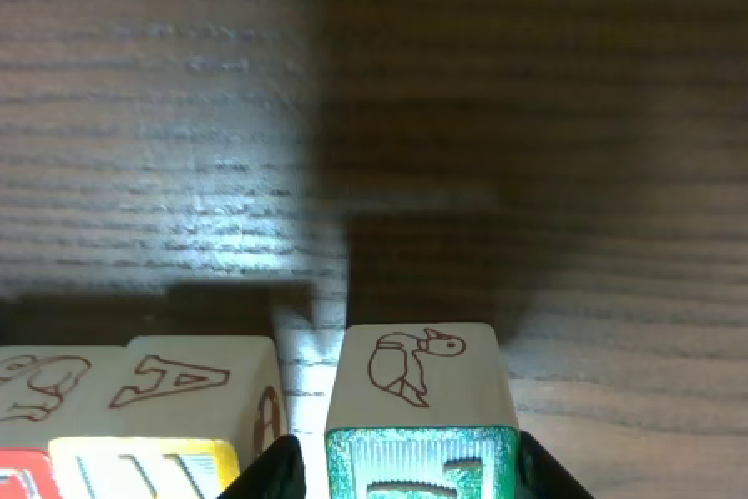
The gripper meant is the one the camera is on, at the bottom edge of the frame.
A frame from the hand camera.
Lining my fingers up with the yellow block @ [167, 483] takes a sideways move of 37 mm left.
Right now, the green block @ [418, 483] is 11 mm from the gripper tips.
